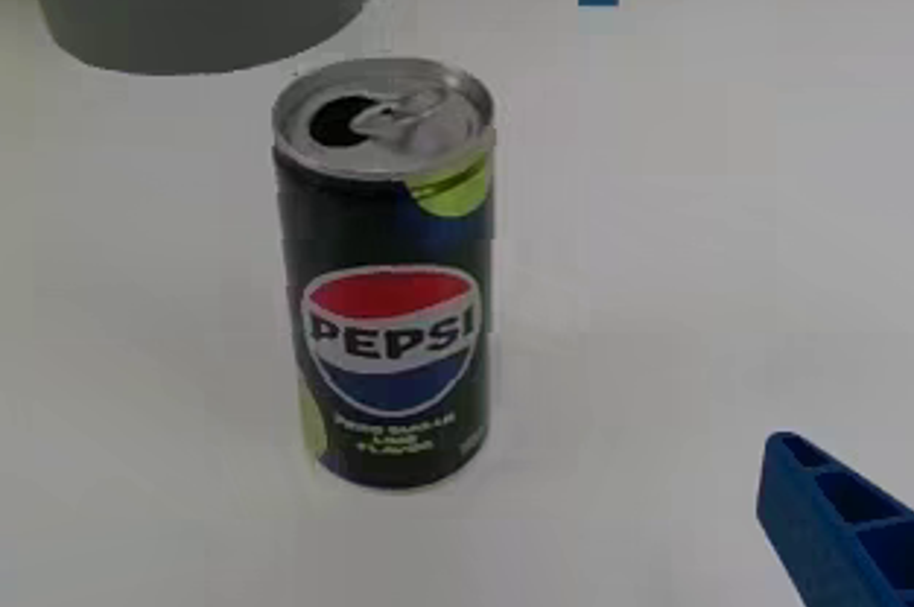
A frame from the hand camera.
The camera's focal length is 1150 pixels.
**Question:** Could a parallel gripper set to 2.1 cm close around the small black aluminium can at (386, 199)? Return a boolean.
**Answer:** false

